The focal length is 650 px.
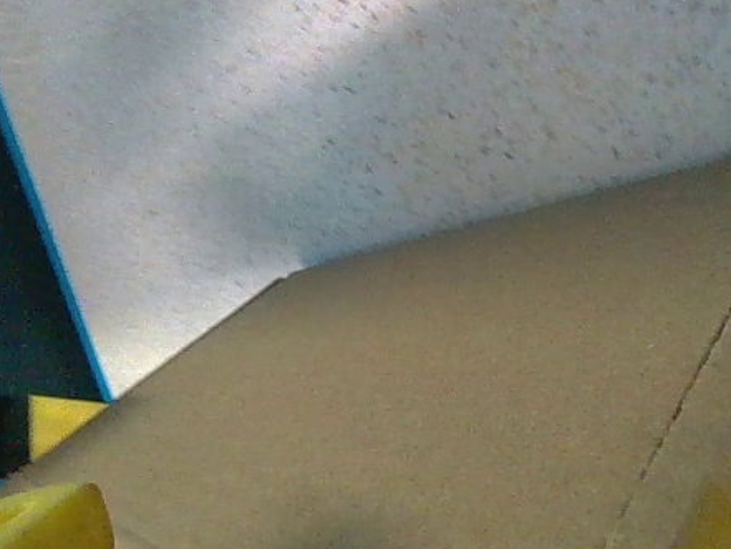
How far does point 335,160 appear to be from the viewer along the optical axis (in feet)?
1.078

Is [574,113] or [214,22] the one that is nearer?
[574,113]

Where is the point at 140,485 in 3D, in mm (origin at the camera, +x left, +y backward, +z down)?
(62, -184, 58)

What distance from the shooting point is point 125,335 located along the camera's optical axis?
664mm

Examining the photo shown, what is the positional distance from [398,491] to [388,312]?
0.104 m

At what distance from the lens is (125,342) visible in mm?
670

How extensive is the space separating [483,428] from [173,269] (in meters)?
0.439

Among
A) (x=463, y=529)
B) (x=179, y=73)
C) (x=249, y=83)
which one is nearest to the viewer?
(x=463, y=529)

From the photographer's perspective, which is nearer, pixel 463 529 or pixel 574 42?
pixel 463 529

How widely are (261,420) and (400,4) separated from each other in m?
0.179

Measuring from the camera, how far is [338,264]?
33.2cm

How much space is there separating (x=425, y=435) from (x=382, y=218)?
197mm

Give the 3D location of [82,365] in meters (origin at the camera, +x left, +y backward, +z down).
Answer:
(0.345, -0.822, 0.112)

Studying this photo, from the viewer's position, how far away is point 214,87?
39.5cm

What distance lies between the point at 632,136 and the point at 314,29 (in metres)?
0.169

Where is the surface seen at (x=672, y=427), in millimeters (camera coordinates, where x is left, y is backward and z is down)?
(-46, -93, 23)

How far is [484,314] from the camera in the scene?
170 millimetres

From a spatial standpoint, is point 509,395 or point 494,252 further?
point 494,252

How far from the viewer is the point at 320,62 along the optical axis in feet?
1.033

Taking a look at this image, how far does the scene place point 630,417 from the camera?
100 millimetres

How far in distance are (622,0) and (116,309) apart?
1.882 ft

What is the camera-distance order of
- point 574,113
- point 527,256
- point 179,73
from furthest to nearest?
point 179,73 > point 574,113 > point 527,256

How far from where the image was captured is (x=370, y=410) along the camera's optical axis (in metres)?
0.152
